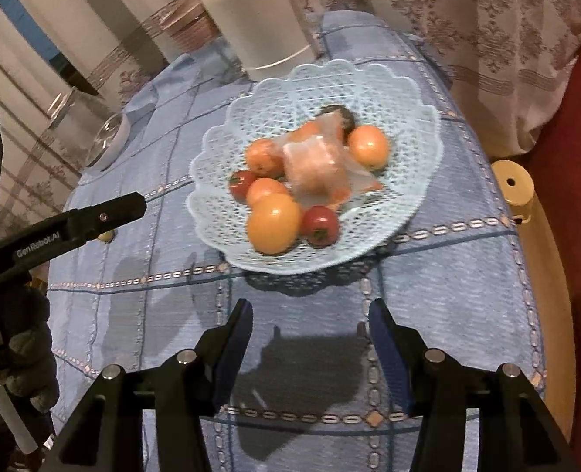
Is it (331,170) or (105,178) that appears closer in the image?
(331,170)

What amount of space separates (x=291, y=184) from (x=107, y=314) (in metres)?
0.307

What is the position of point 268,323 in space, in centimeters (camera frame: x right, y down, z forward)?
(-1.8, 6.9, 20.5)

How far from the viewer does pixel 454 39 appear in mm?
432

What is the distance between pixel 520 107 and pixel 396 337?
0.880 meters

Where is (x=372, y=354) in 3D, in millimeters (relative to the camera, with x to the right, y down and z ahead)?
(55, 82, 166)

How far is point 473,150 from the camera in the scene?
7.87 inches

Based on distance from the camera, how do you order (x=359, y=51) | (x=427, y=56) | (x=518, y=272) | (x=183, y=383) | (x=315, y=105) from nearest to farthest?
(x=183, y=383)
(x=518, y=272)
(x=315, y=105)
(x=359, y=51)
(x=427, y=56)

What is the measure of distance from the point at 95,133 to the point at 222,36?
0.435m

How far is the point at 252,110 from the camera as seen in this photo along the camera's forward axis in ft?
0.860

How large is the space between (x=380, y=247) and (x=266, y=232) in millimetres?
87

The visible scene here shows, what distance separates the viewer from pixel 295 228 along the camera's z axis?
18.5 centimetres

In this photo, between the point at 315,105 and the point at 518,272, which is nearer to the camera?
the point at 518,272

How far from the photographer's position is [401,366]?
0.074 m

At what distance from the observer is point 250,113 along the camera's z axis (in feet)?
0.862

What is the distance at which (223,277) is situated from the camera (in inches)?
9.41

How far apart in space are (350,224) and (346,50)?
28.5cm

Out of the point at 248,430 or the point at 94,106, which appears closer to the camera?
the point at 248,430

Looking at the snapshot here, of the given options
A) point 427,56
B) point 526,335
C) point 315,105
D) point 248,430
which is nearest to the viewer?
point 526,335

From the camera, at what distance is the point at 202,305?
0.778ft

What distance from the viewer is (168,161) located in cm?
35.8

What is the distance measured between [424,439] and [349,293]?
5.82 inches

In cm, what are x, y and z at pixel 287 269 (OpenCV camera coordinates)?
(-0.2, 2.0, 16.4)
